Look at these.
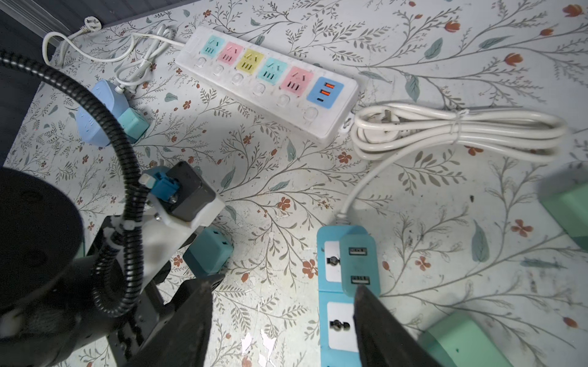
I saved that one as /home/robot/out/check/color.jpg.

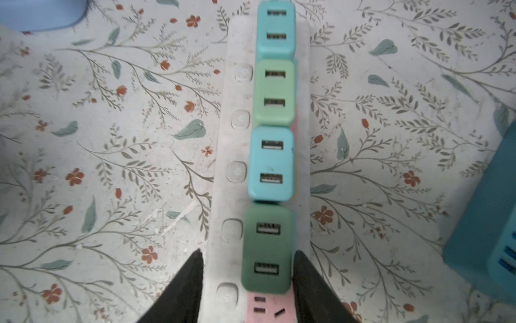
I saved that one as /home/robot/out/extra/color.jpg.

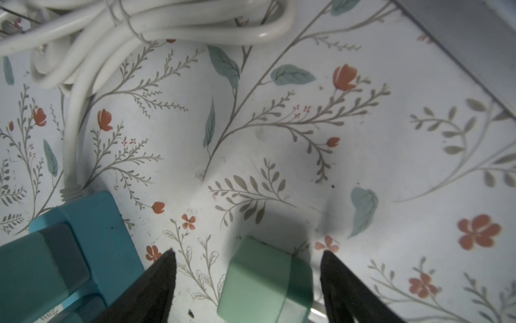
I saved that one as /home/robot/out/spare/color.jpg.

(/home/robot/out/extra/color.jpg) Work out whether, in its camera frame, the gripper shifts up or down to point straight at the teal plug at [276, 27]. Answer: Up
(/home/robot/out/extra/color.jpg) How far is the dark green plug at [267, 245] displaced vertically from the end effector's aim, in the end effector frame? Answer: Up by 0.8 centimetres
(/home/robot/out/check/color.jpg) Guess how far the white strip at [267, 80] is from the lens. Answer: 27.8 centimetres
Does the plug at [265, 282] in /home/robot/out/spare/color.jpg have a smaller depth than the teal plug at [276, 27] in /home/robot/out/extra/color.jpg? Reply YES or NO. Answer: YES
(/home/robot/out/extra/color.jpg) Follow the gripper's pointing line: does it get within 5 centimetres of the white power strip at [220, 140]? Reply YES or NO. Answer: YES
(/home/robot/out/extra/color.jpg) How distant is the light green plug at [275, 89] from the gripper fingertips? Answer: 9.1 centimetres
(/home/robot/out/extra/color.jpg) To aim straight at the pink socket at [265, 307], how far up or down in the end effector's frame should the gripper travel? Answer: Down by 5.9 centimetres
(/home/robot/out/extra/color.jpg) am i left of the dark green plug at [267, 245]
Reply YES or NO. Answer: YES
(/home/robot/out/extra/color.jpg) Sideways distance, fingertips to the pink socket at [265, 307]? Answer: Right by 1.3 centimetres
